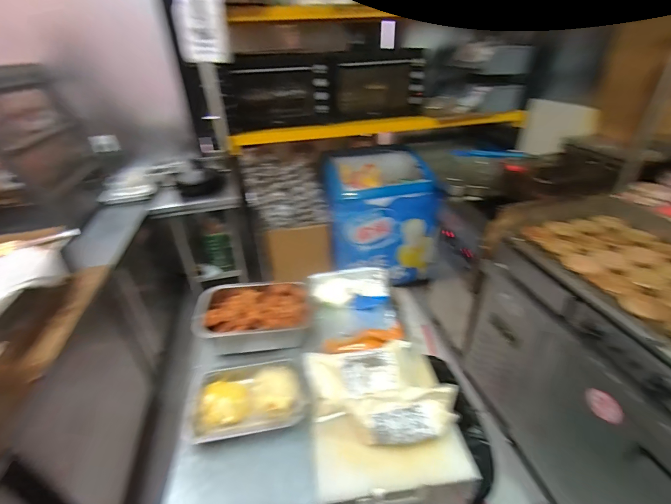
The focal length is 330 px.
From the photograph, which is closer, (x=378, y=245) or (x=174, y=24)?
(x=174, y=24)

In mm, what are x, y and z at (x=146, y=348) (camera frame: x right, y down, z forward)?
(-852, 434, 1474)

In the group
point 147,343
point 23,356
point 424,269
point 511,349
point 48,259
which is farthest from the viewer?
point 424,269

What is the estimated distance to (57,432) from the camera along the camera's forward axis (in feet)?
4.07

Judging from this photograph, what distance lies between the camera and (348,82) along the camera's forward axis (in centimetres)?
158.7

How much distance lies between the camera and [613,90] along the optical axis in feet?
4.30

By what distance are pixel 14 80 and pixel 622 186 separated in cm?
244.0

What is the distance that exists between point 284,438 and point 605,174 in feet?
4.53

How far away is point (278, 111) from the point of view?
5.213 ft

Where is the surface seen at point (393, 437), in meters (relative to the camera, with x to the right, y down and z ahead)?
(0.115, 0.364, 0.645)

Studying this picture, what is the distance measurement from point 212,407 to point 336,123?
4.804 ft

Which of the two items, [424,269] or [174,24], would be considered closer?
[174,24]

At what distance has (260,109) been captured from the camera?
1533mm

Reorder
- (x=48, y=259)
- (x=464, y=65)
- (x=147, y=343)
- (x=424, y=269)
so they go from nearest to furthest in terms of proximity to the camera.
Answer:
(x=48, y=259), (x=147, y=343), (x=464, y=65), (x=424, y=269)

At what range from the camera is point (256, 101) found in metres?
1.51

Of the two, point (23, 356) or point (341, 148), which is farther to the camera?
point (341, 148)

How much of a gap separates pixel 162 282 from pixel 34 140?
848 millimetres

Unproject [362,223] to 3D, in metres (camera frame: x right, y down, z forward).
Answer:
(0.148, -0.153, 1.774)

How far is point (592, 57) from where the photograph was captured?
1392 mm

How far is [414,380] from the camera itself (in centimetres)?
76.1

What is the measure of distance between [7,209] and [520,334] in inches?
78.68

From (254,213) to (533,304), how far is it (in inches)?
54.73

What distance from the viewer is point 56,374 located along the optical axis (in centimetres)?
125.7
